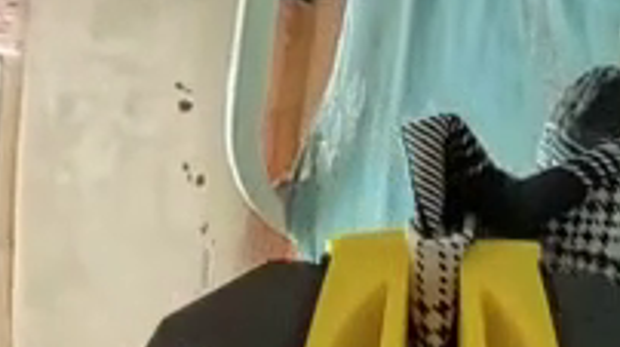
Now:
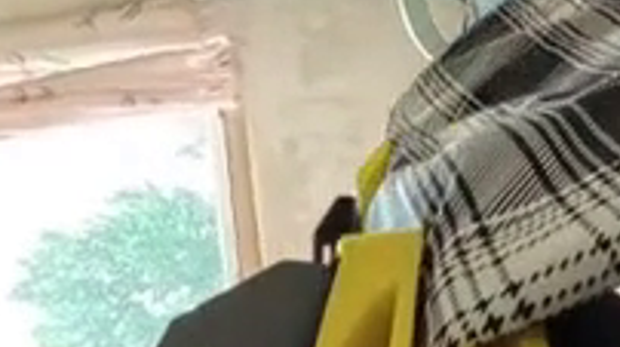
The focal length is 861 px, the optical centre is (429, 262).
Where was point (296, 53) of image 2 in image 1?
[90, 7]
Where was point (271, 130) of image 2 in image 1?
[48, 84]
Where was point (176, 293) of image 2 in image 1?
out of view
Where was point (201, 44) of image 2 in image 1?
out of view
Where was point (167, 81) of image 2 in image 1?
out of view
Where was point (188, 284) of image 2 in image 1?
out of view
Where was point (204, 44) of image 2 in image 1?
out of view
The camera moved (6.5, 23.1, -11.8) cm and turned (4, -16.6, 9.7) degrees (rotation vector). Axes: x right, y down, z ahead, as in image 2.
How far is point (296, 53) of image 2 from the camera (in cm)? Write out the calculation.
In image 1: (90, 7)
Lens distortion: too large to triangulate
Depth ≈ 291.4 cm
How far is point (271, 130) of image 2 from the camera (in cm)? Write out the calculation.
In image 1: (48, 84)
Lens distortion: too large to triangulate
Depth ≈ 297.9 cm
